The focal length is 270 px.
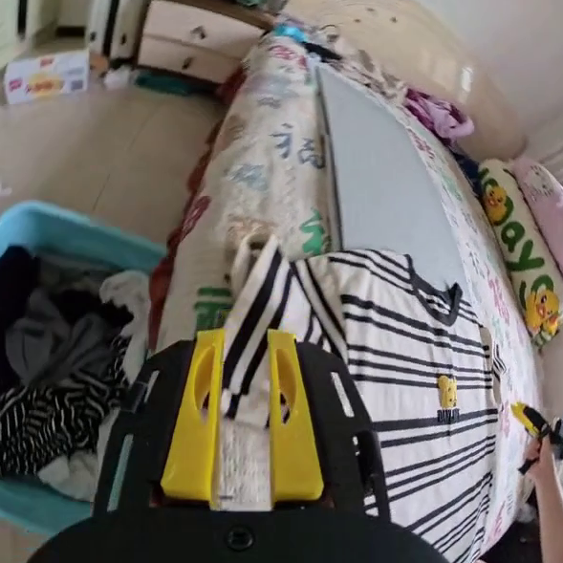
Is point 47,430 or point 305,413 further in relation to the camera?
point 47,430

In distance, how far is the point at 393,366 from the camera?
339 mm

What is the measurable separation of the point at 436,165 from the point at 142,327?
4.249ft

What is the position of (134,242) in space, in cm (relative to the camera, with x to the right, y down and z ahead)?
(-27.1, -8.2, 45.4)

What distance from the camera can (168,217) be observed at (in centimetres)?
80.7

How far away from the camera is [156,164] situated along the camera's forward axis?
2.906 ft

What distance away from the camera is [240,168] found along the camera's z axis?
41.5 cm

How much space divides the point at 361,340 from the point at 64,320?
53.7cm

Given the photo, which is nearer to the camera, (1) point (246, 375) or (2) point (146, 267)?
(1) point (246, 375)

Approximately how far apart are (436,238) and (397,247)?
23.3cm

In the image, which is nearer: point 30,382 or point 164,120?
point 30,382

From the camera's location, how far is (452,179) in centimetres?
114.7

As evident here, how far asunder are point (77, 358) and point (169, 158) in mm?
819

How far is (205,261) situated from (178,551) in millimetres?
300

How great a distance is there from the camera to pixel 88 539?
0.028m

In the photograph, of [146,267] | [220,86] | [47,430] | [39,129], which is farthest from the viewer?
[220,86]

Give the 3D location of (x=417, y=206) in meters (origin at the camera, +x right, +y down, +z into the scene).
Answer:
(0.344, -0.196, 0.636)

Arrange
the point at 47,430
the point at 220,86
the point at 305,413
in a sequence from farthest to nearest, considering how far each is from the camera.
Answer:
the point at 220,86
the point at 47,430
the point at 305,413

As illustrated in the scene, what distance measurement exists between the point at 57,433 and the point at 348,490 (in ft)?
1.690

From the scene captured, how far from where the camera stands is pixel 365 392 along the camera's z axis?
0.963 ft

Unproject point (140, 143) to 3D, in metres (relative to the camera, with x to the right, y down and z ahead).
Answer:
(-0.530, -0.566, 0.902)

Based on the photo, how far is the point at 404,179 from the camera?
2.230ft

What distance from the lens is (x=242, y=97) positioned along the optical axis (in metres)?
0.576
